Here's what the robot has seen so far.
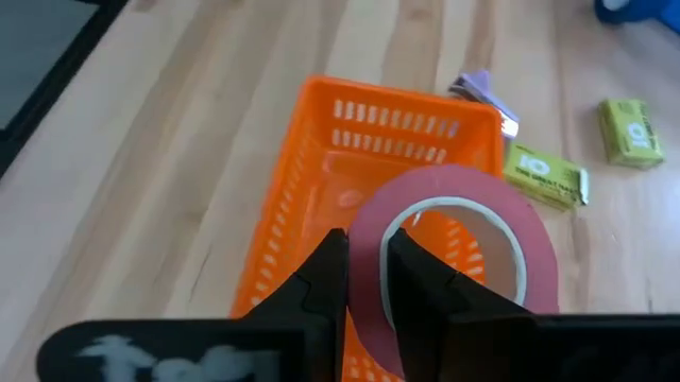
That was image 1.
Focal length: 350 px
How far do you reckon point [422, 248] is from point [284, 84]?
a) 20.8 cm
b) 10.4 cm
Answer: a
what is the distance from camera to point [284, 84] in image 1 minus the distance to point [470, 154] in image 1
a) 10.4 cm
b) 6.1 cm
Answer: b
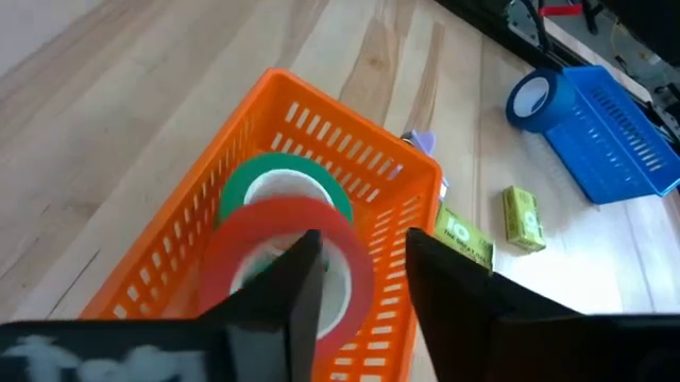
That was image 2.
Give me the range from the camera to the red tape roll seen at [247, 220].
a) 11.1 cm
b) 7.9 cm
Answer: a
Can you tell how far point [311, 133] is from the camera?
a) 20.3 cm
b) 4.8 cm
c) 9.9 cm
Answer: a
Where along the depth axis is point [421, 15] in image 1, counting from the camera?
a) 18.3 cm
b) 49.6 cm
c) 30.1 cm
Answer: c
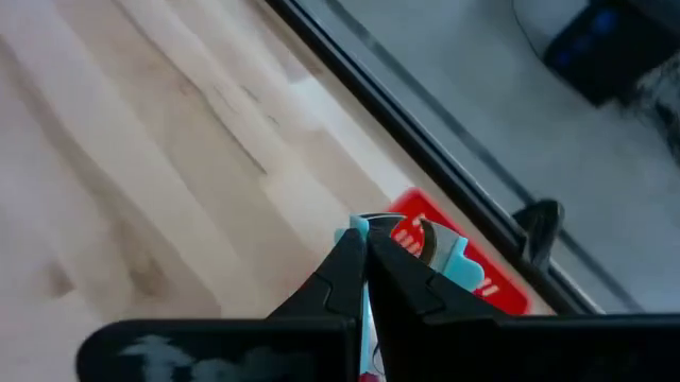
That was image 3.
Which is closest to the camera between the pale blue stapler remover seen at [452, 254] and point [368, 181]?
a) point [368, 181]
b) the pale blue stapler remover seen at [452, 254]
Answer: b
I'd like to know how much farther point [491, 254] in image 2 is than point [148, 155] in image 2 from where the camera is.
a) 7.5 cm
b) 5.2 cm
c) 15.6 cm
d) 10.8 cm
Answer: b
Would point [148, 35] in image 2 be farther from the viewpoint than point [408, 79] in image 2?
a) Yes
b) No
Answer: b
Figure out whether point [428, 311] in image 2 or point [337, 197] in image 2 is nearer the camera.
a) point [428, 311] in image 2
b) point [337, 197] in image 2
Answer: a
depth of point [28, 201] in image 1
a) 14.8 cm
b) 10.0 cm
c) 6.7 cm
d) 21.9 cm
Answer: d
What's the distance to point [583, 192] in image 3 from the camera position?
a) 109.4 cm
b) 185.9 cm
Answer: b
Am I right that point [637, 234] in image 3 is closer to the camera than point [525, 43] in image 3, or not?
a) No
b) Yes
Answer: b
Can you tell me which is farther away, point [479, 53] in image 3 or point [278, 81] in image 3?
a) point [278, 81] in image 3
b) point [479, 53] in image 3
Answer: b
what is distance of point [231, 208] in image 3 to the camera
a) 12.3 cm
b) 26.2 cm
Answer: b
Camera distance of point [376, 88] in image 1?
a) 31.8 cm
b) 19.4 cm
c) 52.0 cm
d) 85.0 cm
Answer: b
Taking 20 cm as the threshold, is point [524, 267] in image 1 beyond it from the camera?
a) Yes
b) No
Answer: b
